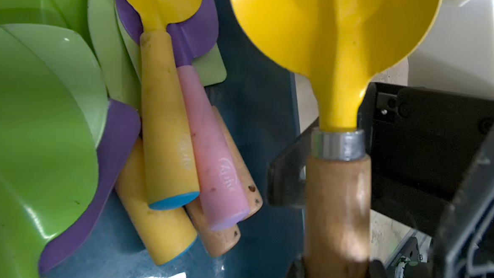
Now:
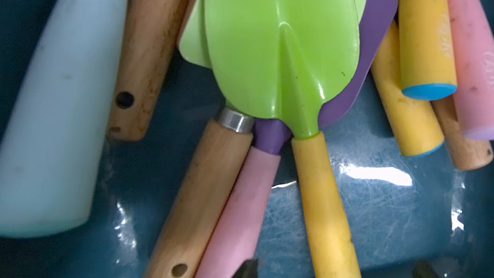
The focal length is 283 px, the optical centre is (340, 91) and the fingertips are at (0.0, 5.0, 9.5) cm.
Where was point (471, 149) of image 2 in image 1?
[220, 236]
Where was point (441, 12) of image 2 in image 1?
[180, 131]
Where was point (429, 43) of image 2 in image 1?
[171, 160]
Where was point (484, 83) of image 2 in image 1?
[221, 183]
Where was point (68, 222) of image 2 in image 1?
out of view
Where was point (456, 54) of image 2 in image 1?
[197, 163]
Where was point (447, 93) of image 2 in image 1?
[191, 199]
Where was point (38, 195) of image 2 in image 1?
out of view
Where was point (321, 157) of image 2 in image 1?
out of view
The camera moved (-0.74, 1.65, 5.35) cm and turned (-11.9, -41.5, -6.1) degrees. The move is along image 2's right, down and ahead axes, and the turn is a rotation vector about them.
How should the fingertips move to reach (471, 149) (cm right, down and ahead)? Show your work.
Match in image 1: (220, 236)
Lens distortion: small
Corrected for the turn = (220, 236) rotated by (11.9, 41.5, 6.1) degrees = (426, 161)
Parallax in x = 426 - 471 = -45 px
Pixels from centre = 426 - 340 = 86 px
Depth = (focal length * move right - pixels from centre * move ahead) / parallax = (283 * (-0.74) - 86 * 5.35) / (-45) = (-209.42 - 460.1) / (-45) = -669.52 / (-45) = 14.9 cm
Right of the camera: about 6.9 cm
Down from the camera: about 2.9 cm
Offset = (right, down, depth) - fingertips = (6.9, 2.9, 14.9) - (0.0, 5.0, 9.5) = (6.9, -2.1, 5.4) cm
Would closing now pinch that exact spot? no
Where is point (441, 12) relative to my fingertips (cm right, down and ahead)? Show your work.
Match in image 1: (180, 131)
Lens distortion: small, but non-square pixels can throw off triangulation
Depth: about 13.7 cm
Right of the camera: about 4.9 cm
Down from the camera: about -3.6 cm
Offset = (right, down, depth) - fingertips = (4.9, -3.6, 13.7) - (0.0, 5.0, 9.5) = (4.9, -8.6, 4.2) cm
Would closing now pinch that exact spot? no
